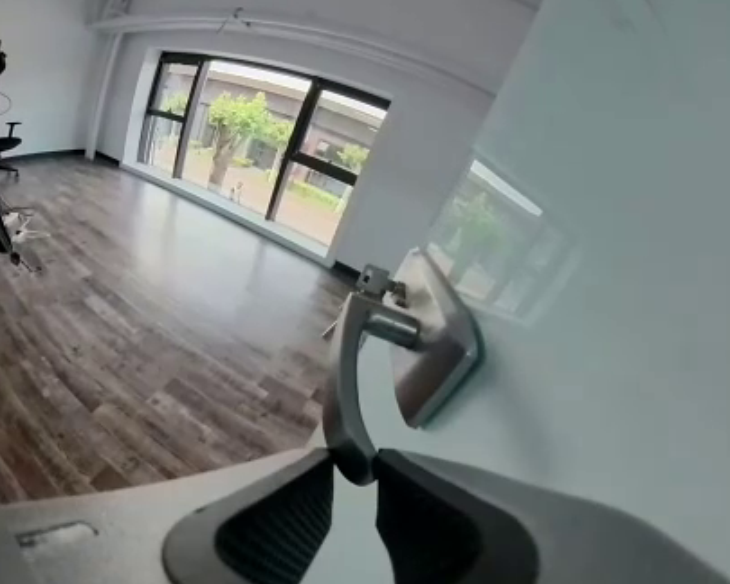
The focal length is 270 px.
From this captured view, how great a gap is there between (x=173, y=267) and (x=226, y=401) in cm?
114.7

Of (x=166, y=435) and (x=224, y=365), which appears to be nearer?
(x=166, y=435)

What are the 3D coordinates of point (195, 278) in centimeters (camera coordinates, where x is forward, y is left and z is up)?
(169.8, 117.0, 10.6)

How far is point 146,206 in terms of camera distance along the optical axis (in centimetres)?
219.8

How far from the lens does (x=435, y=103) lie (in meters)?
2.035

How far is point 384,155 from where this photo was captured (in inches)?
89.93

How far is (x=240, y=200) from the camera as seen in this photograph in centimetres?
293.7

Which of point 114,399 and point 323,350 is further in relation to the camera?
point 323,350

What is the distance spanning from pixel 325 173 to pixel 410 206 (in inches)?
37.41

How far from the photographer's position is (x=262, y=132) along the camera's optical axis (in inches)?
104.22

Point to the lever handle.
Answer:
(348, 357)

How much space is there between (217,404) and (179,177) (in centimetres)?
318.7

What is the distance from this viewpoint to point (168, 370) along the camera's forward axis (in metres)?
1.077

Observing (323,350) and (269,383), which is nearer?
(269,383)

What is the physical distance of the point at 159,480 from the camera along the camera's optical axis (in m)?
0.704

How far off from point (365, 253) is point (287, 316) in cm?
107.4

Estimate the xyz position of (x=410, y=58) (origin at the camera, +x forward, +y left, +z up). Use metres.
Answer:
(1.863, -0.379, 1.915)

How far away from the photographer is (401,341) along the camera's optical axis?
0.146m
